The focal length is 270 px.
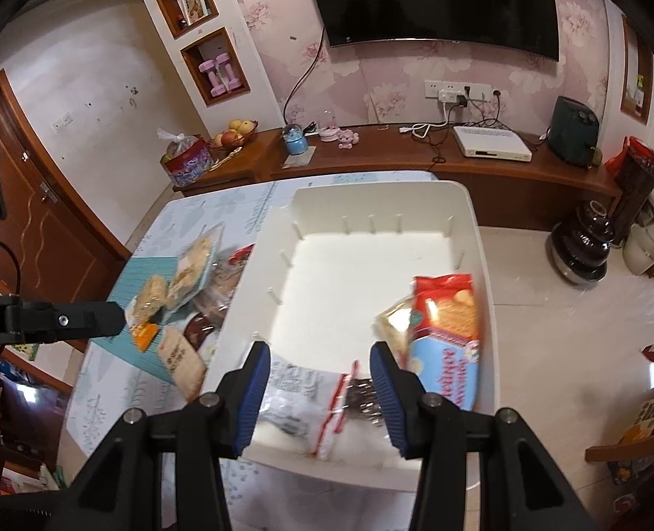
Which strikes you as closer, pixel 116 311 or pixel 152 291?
pixel 116 311

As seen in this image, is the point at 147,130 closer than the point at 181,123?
Yes

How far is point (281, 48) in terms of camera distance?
3.182 ft

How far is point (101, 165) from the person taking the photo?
4.761 ft

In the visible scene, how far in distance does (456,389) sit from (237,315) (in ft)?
0.716

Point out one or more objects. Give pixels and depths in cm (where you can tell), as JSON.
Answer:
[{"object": "clear packet", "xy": [301, 397]}, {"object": "red-and-blue biscuit bag", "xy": [446, 336], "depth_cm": 20.4}, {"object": "white bin", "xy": [473, 222], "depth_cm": 24.6}]

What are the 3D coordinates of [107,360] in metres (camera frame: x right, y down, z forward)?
(-0.423, 0.178, 0.364)

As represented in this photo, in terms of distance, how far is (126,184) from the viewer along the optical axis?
1719 mm

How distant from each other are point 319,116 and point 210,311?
4.180 feet

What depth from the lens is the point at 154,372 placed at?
1.076 ft

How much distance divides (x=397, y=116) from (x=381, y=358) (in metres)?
1.378

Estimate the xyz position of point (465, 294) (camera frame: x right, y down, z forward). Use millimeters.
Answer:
(122, 25, 214)

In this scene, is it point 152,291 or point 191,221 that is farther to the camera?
point 191,221

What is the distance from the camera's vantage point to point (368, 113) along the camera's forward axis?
1206 mm

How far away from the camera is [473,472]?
12.4 centimetres

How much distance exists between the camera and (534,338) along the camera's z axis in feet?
2.665

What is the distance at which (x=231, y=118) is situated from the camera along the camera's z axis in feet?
4.022

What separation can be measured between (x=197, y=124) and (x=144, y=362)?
289.6cm
